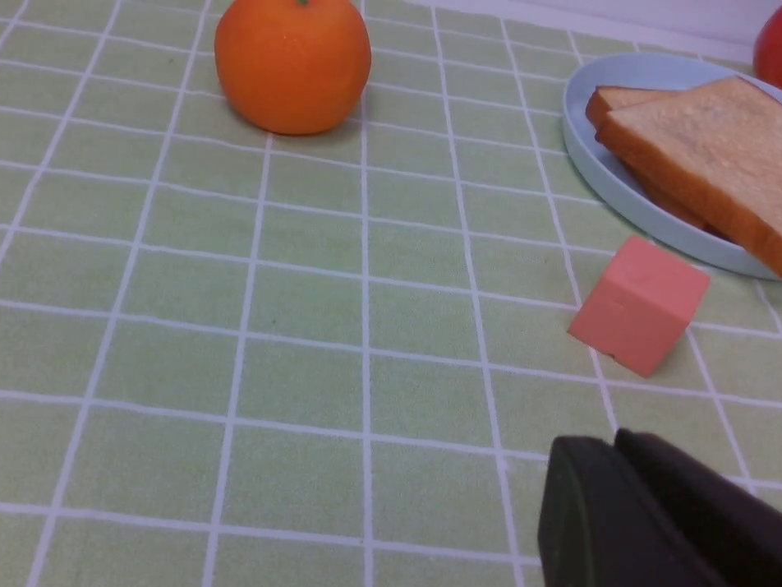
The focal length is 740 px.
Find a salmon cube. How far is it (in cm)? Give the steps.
Location: (639, 305)
Edge pixels: (611, 357), (671, 253)
Size in the image = sqrt((671 - 611)^2 + (357 - 253)^2) = 120 px
Physical size ≈ 4.8 cm
Depth = focal length * physical size / size in the image = 740 * 4.8 / 120 = 29.6 cm
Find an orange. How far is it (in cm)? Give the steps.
Location: (293, 64)
Edge pixels: (216, 67), (370, 67)
Size in the image = 370 - 216 = 154 px
Physical size ≈ 7.3 cm
Depth = focal length * physical size / size in the image = 740 * 7.3 / 154 = 35.1 cm
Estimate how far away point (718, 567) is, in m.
0.087
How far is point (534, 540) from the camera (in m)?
0.241
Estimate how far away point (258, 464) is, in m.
0.242
